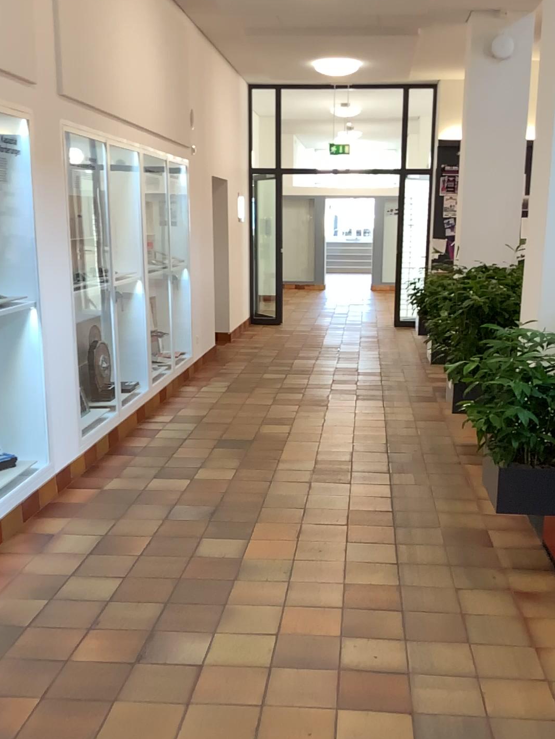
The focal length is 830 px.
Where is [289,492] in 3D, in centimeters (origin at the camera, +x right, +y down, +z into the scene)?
(7, 74, 492)

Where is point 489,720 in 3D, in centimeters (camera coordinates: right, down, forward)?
(70, 116, 266)

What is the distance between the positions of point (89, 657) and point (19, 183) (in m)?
2.64

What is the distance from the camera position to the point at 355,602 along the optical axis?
3.51 meters

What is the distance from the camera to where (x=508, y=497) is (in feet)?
12.2

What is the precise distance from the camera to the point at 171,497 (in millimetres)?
4879

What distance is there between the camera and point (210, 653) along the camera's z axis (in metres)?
3.11

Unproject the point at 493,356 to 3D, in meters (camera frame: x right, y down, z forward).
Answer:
(1.03, -0.06, 3.92)

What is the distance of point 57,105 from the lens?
492 centimetres

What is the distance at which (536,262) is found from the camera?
4.50m

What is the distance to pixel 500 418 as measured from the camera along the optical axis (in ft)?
12.3

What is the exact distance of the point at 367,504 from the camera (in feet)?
15.4

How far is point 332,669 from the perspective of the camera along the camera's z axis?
2.98 m

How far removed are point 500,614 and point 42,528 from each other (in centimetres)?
238
